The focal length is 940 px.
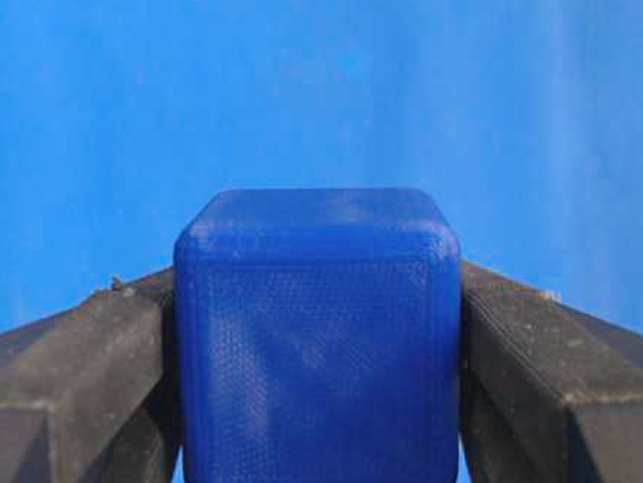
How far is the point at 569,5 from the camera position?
1.244ft

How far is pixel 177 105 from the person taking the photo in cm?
37.8

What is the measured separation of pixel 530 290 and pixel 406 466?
0.031 metres

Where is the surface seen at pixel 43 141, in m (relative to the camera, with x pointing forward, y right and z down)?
(0.378, -0.112, -0.041)

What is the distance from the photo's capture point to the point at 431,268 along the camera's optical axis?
0.418 ft

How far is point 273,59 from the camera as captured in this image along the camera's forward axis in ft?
1.239

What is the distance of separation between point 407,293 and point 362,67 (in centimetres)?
26.3

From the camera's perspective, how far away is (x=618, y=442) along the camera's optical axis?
8.9 cm

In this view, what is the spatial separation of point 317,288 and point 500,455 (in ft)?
0.114

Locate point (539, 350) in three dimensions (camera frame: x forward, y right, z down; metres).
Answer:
(0.111, 0.026, 0.013)

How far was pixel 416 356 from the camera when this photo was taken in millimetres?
129

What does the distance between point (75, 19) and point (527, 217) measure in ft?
0.655

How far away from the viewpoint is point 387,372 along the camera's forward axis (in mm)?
129

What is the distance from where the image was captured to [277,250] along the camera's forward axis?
0.126 meters

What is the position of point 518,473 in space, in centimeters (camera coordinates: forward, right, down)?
(12.6, 2.6, 3.1)

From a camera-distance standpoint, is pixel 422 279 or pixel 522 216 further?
pixel 522 216

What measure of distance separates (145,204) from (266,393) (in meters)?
0.264

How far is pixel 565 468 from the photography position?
95 mm

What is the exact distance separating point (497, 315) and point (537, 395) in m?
0.024

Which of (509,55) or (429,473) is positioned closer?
(429,473)
